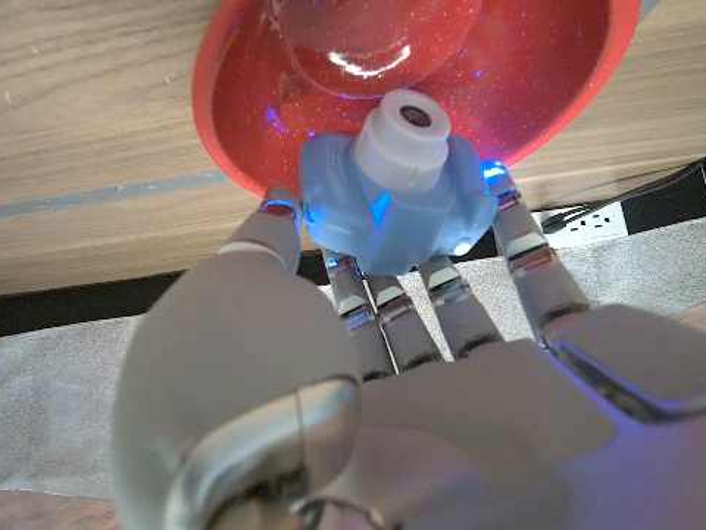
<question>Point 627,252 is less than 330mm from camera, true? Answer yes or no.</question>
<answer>No.</answer>
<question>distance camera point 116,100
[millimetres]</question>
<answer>About 177mm.</answer>
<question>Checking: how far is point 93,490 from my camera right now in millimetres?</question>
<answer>About 421mm.</answer>
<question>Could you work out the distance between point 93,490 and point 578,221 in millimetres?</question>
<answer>About 730mm.</answer>
